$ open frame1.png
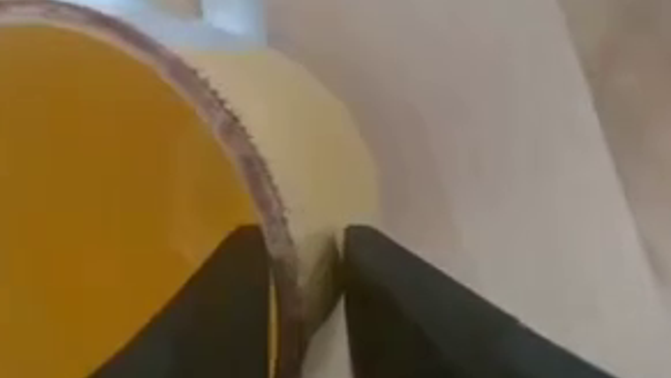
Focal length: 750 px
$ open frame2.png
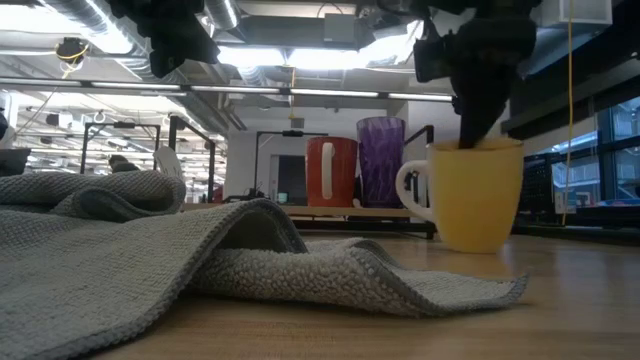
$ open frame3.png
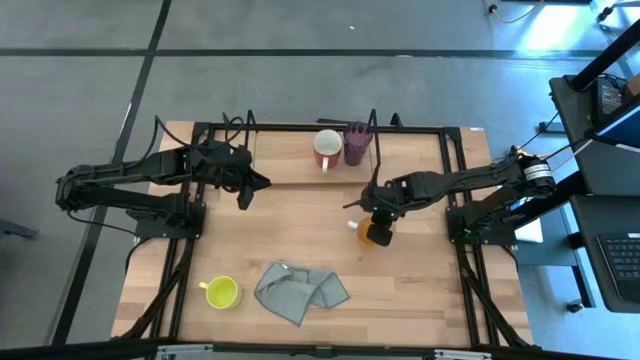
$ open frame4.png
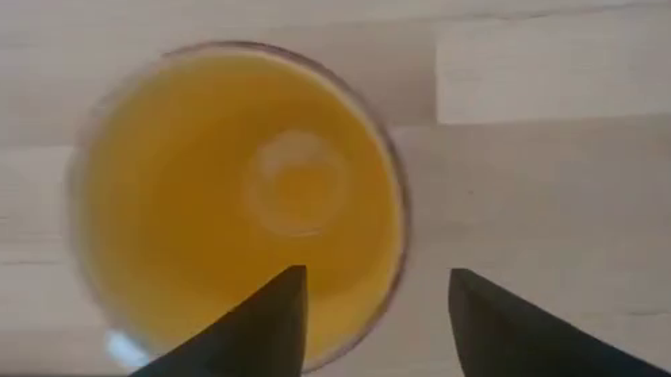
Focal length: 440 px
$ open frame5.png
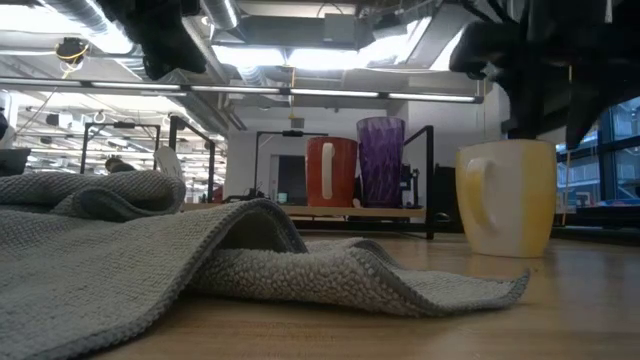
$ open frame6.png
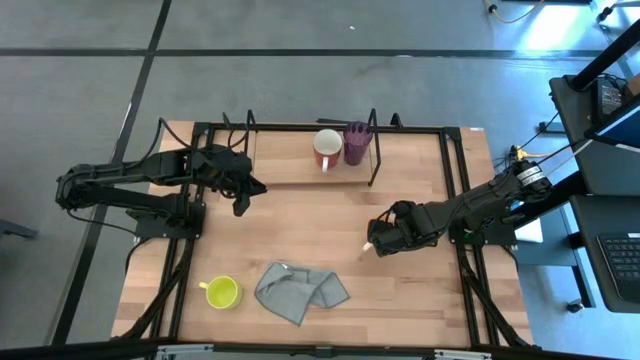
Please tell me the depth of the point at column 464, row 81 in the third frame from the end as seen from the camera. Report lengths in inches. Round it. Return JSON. {"result_in": 8}
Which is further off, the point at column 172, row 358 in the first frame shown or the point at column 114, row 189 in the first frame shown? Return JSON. {"result": "point at column 114, row 189 in the first frame shown"}
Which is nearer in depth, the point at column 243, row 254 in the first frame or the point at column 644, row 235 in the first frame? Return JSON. {"result": "point at column 243, row 254 in the first frame"}
